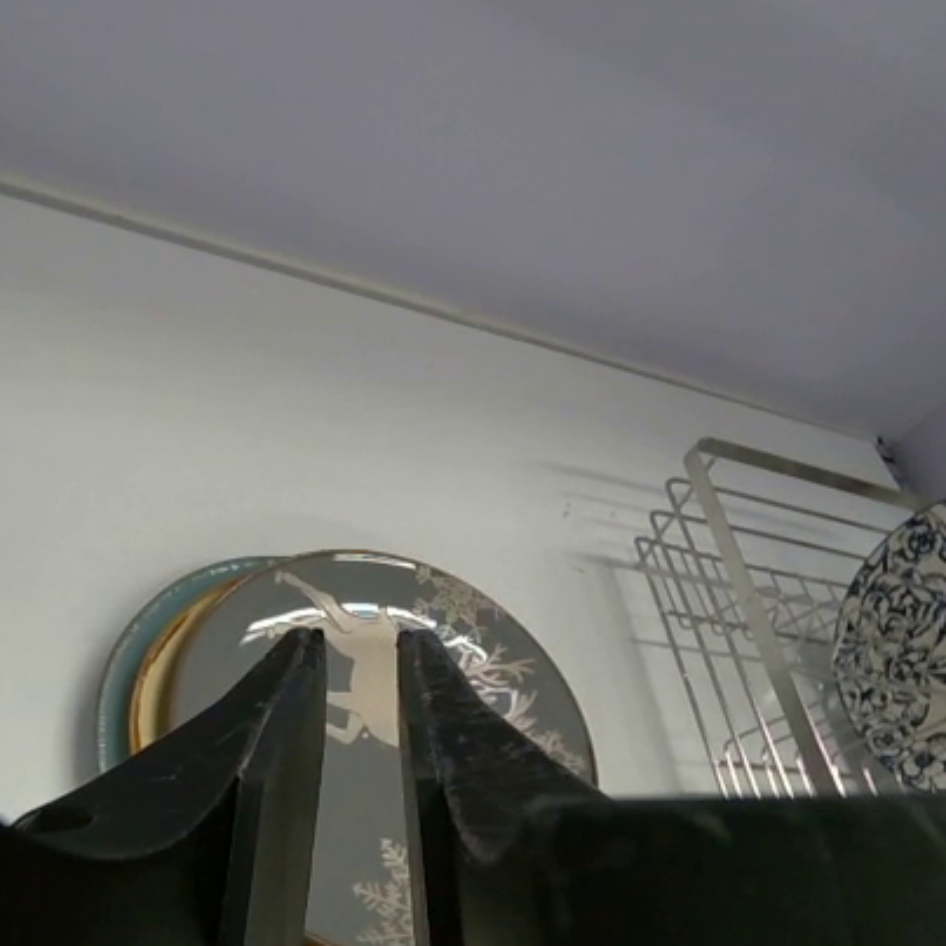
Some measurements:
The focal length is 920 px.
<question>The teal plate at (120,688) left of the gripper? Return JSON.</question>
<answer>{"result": true}</answer>
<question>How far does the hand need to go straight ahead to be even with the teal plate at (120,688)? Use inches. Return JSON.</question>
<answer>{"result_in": 4.8}</answer>
